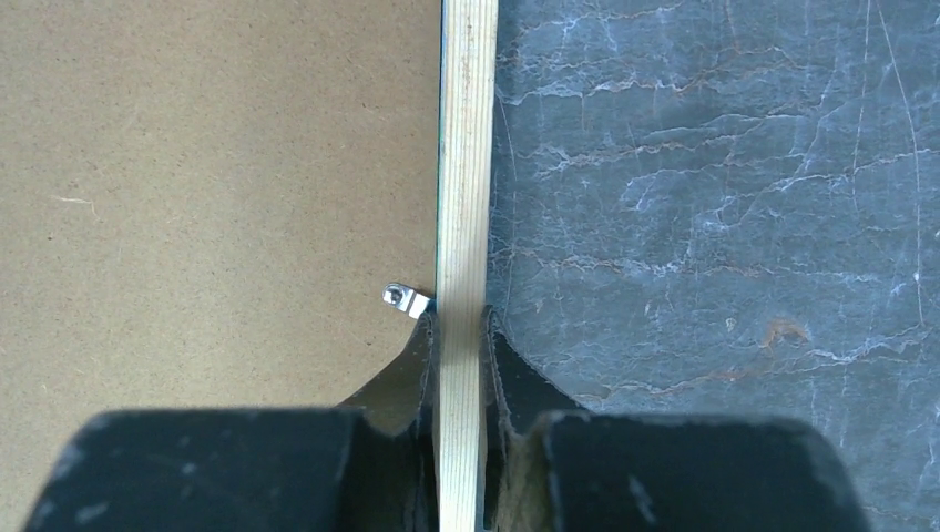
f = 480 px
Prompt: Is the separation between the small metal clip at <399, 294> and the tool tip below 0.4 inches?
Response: no

